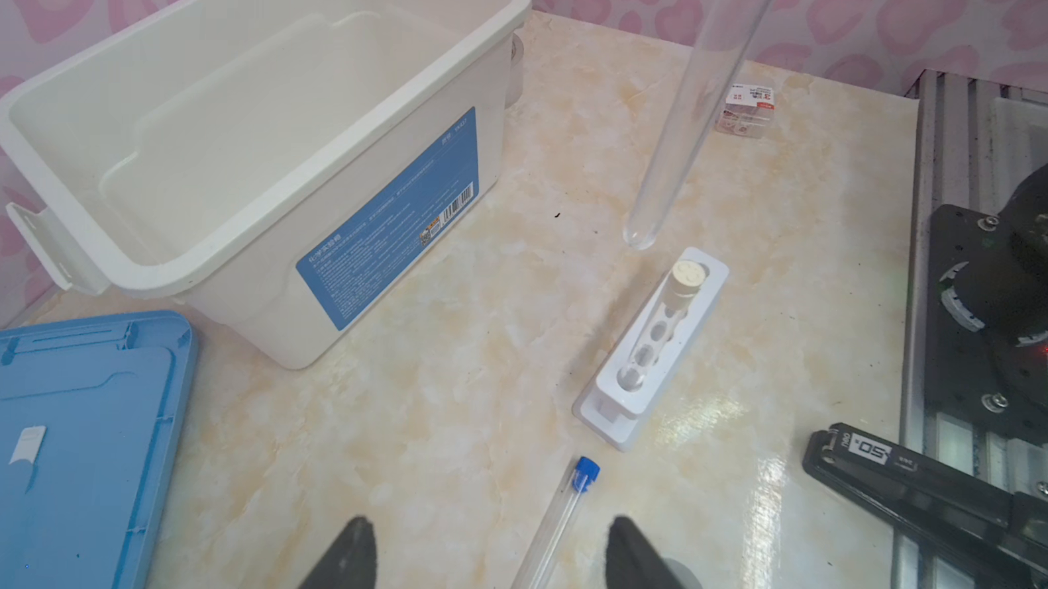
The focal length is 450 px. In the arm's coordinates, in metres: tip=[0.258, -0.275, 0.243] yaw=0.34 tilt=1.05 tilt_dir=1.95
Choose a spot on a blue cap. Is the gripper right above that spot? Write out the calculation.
Blue cap: pixel (584, 472)
Spot straight below the gripper: (504, 584)
Offset right in the picture ≈ 0.057 m
Offset up in the picture ≈ 0.062 m
Picture right, in the arm's axes = (cos(yaw), sin(yaw)) = (cos(0.34), sin(0.34)) = (0.943, 0.333)
Picture up, in the arm's axes = (-sin(yaw), cos(yaw)) = (-0.333, 0.943)
Move = offset right * picture right + offset up * picture up = 0.057 * (0.943, 0.333) + 0.062 * (-0.333, 0.943) = (0.033, 0.077) m
New position = tip + move = (0.258, -0.275) + (0.033, 0.077) = (0.291, -0.198) m
Distance to move = sqrt(0.033^2 + 0.077^2) = 0.084 m
Lined up (within 0.02 m)? 0.084 >= 0.02, so no
